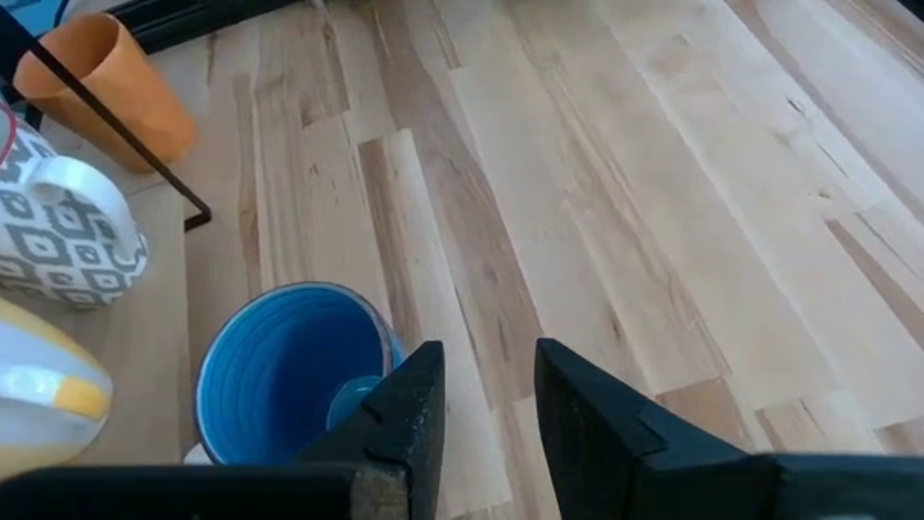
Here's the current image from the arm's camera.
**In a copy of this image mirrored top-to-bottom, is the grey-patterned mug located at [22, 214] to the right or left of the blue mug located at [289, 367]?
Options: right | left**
left

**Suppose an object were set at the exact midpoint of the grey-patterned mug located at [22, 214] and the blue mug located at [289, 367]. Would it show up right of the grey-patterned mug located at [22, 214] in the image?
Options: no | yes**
yes

